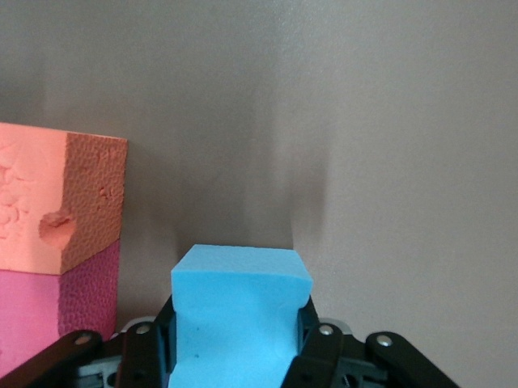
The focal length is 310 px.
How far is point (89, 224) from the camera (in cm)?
14.5
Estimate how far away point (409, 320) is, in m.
0.20
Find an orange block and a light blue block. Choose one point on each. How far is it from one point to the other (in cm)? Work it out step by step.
Orange block: pixel (61, 178), depth ~ 12.2 cm
Light blue block: pixel (239, 295), depth ~ 13.4 cm
Gap across the image ~ 8.5 cm
Depth gap = 13.4 - 12.2 = 1.2 cm
Total distance = sqrt(gap across the image**2 + depth gap**2) = sqrt(8.5**2 + 1.2**2) = 8.6 cm
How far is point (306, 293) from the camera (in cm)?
13.5
